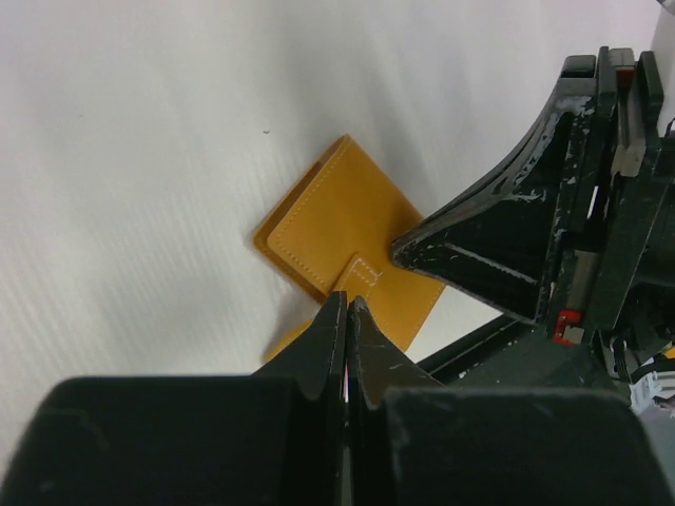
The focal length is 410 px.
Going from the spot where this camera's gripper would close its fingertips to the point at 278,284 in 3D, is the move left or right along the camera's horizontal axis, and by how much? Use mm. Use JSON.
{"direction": "left", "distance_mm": 34}

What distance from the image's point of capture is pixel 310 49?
0.218 metres

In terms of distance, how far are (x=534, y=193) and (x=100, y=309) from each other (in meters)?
0.188

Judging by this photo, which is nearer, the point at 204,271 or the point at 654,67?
the point at 654,67

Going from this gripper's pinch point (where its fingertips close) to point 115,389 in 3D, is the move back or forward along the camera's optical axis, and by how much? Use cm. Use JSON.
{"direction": "back", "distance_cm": 11.6}

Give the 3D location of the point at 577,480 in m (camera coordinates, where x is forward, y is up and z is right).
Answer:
(0.030, -0.017, 0.017)

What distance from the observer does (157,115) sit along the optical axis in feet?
0.615

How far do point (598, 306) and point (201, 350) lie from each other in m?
0.173

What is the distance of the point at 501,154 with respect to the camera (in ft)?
0.918

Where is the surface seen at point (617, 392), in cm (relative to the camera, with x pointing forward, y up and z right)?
(33.2, -11.3, 22.4)

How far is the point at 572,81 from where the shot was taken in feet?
0.447

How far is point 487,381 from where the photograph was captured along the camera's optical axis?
0.281 m

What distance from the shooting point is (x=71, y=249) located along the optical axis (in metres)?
0.175

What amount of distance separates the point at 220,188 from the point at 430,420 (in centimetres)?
18.8

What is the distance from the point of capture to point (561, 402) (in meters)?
0.032

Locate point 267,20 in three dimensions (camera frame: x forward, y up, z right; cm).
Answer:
(20.7, 11.8, -3.8)

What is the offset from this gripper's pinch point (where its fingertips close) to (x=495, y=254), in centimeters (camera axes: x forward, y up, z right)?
(3.5, 1.9, 6.7)

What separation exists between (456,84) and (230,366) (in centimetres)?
21.5

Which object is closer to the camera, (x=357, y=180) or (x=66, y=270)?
(x=66, y=270)

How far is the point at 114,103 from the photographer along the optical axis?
180mm

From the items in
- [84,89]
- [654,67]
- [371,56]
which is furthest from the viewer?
[371,56]

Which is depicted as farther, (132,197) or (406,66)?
(406,66)

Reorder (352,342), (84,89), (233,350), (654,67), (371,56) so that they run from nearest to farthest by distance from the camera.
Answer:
(352,342), (654,67), (84,89), (233,350), (371,56)

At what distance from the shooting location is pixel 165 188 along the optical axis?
0.190 m

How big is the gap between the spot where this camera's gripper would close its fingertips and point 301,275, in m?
0.062

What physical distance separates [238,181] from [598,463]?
196 millimetres

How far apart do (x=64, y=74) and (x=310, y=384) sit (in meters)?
0.179
